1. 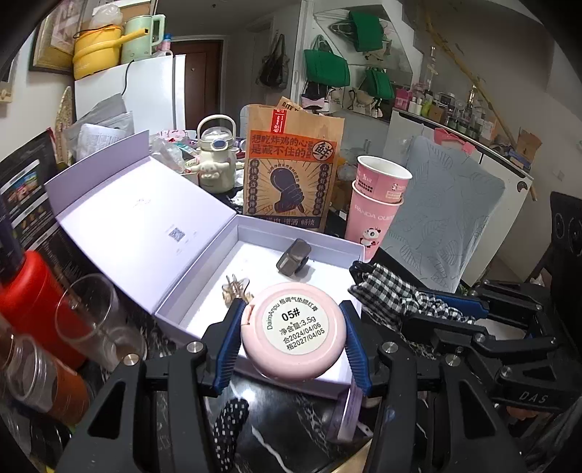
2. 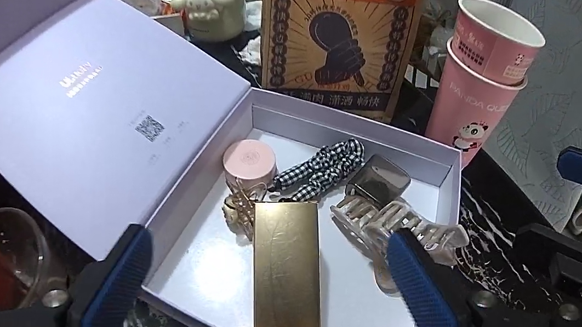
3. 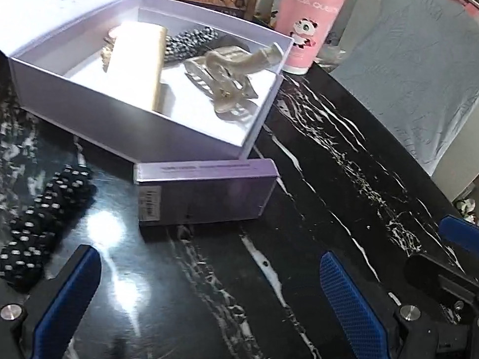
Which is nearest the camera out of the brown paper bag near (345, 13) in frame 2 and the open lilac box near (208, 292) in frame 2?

The open lilac box.

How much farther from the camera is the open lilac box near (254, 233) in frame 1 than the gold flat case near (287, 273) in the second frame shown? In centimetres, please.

17.7cm.

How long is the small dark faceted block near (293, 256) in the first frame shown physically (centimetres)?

Roughly 6.3cm.

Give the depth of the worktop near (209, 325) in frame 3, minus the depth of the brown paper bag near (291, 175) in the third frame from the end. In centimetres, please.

-18.5cm.

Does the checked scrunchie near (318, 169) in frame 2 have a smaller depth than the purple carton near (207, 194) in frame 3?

Nope.

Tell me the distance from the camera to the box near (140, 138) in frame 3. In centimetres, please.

Roughly 22.3cm.

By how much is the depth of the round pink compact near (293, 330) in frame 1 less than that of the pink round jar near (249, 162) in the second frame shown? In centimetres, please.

22.7cm.

